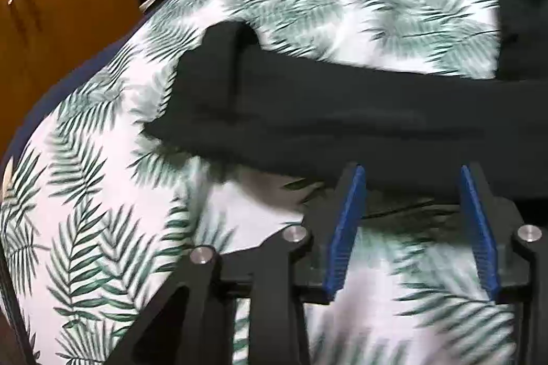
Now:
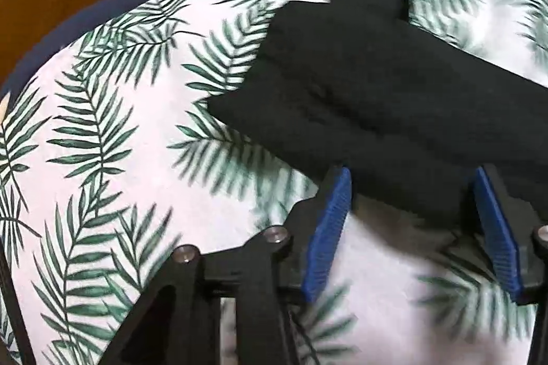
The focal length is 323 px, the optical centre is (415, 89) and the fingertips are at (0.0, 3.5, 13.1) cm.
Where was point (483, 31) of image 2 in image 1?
[343, 36]
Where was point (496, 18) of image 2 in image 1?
[354, 21]
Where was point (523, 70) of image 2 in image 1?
[364, 61]
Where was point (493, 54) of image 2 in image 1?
[341, 54]
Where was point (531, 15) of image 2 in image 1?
[383, 11]
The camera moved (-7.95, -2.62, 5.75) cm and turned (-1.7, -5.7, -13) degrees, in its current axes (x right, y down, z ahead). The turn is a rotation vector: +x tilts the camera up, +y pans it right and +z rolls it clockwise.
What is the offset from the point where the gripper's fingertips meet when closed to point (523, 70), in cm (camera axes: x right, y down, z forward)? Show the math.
Same point in image 1: (364, 61)
Lens distortion: small
Corrected for the turn = (364, 61) rotated by (1.7, 5.7, 13) degrees = (405, 45)
Shift in x = 405 - 523 = -118 px
Pixels from centre = 405 - 415 = -10 px
Depth = (focal length * move right - pixels from centre * move ahead) / shift = (323 * (-7.95) - (-10) * 5.75) / (-118) = (-2567.85 - (-57.5)) / (-118) = -2510.35 / (-118) = 21.3 cm
Right of the camera ~ 7.4 cm
Down from the camera ~ -1.3 cm
From the fingertips = (right, down, depth) - fingertips = (7.4, -1.3, 21.3) - (0.0, 3.5, 13.1) = (7.4, -4.8, 8.2) cm
Is that point where the fingertips would close? no
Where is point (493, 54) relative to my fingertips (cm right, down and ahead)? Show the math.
Same point in image 1: (341, 54)
Lens distortion: small
Corrected for the turn = (341, 54) rotated by (1.7, 5.7, 13) degrees = (384, 33)
Shift in x = 384 - 493 = -109 px
Pixels from centre = 384 - 415 = -31 px
Depth = (focal length * move right - pixels from centre * move ahead) / shift = (323 * (-7.95) - (-31) * 5.75) / (-109) = (-2567.85 - (-178.25)) / (-109) = -2389.6 / (-109) = 21.9 cm
Right of the camera = (x - centre x) * depth / focal length = (493 - 415) * 21.9 / 323 = 5.3 cm
Down from the camera = (y - centre y) * depth / focal length = (54 - 89) * 21.9 / 323 = -2.4 cm
From the fingertips = (right, down, depth) - fingertips = (5.3, -2.4, 21.9) - (0.0, 3.5, 13.1) = (5.3, -5.9, 8.8) cm
Is that point where the fingertips would close? no
